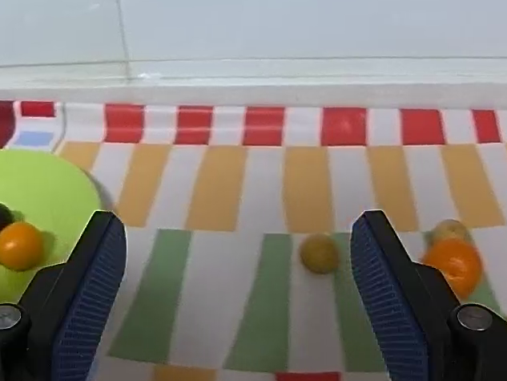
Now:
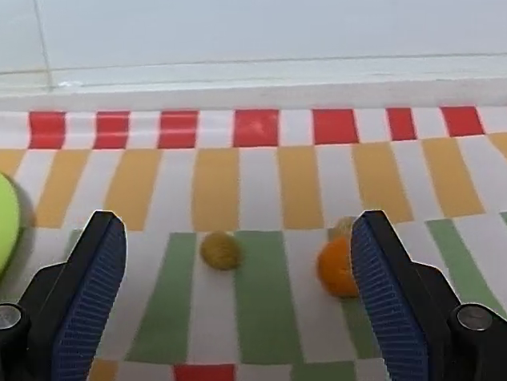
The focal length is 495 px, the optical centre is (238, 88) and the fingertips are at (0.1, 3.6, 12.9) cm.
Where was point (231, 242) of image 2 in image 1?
[330, 244]
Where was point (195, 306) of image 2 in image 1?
[293, 311]
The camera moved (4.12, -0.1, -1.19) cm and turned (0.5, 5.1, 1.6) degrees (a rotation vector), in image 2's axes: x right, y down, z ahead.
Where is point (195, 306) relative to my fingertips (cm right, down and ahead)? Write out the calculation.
In image 1: (293, 311)
Lens distortion: too large to triangulate
Depth by eye ≈ 29.7 cm
Right of the camera ≈ -2.8 cm
Down from the camera ≈ 14.0 cm
From the fingertips = (right, down, depth) − fingertips = (-2.8, 14.0, 29.7) − (0.1, 3.6, 12.9) = (-2.9, 10.4, 16.8) cm
If I closed now, would that point be between the fingertips? no
